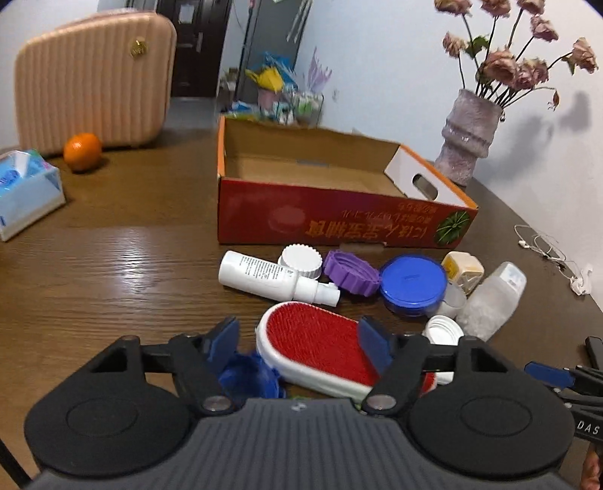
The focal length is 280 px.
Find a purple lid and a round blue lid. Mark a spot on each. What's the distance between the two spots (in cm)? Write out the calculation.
Purple lid: pixel (351, 271), depth: about 23.2 cm
Round blue lid: pixel (412, 282), depth: about 24.6 cm
Offset across the image: about 6.3 cm
Depth offset = 24.6 - 23.2 = 1.4 cm
Total distance = sqrt(offset across the image^2 + depth offset^2) = sqrt(6.3^2 + 1.4^2) = 6.5 cm
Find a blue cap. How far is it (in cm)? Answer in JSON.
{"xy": [248, 380], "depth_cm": 14.4}
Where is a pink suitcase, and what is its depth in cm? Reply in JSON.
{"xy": [91, 79], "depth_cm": 28.5}
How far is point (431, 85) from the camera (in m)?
0.926
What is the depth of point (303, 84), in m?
2.279
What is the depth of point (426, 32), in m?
0.871
